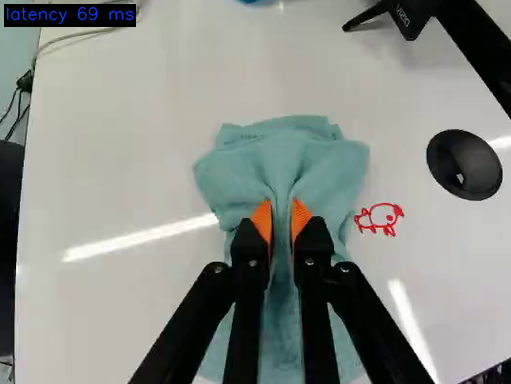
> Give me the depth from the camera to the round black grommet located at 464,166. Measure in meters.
The depth is 0.263 m.
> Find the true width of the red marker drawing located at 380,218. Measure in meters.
I'd put it at 0.044 m.
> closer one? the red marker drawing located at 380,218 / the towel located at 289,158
The towel, by the look of it.
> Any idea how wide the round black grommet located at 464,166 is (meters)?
The round black grommet located at 464,166: about 0.091 m.
